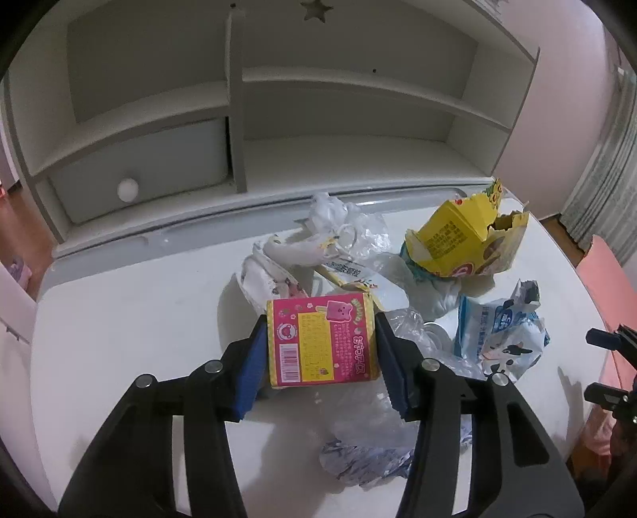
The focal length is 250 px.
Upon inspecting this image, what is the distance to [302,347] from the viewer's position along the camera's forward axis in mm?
104

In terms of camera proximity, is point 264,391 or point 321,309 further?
point 264,391

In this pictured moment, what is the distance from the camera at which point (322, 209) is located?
192 millimetres

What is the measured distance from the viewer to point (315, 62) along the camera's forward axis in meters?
0.273

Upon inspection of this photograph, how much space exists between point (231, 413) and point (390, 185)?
30.0 cm

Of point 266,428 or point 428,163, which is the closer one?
point 266,428

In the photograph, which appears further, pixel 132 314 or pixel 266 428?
pixel 132 314

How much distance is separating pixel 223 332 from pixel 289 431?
80 millimetres

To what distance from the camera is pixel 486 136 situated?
0.373 metres

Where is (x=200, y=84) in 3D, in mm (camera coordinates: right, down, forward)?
(-157, -230, 233)

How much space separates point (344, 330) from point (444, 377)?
50mm

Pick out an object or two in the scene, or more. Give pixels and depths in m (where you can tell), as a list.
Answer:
- blue-and-white milk bag (502,339): 0.110 m
- knobbed drawer (139,175): 0.195 m
- crumpled white wrapper (279,275)
- crushed silver-blue foil (366,462)
- torn yellow carton (458,239): 0.131 m
- white table (120,339): 0.134 m

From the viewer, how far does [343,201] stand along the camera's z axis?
26.4cm

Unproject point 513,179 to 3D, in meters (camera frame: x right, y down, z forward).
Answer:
(0.907, -0.374, 0.830)

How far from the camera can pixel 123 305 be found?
0.152m

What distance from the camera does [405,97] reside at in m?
0.223

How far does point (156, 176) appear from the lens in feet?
0.675

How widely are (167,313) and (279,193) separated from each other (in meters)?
0.166
